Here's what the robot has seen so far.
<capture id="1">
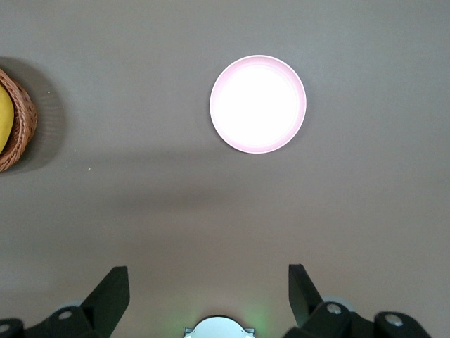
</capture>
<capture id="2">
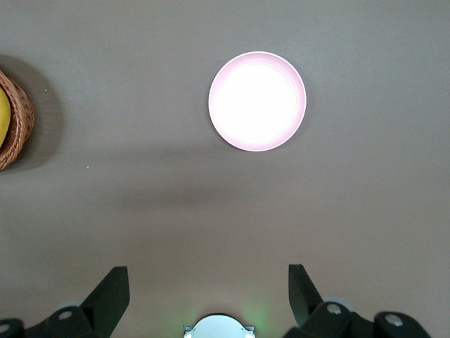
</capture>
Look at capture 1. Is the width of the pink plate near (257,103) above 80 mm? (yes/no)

Yes

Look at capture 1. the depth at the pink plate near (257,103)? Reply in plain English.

About 566 mm.

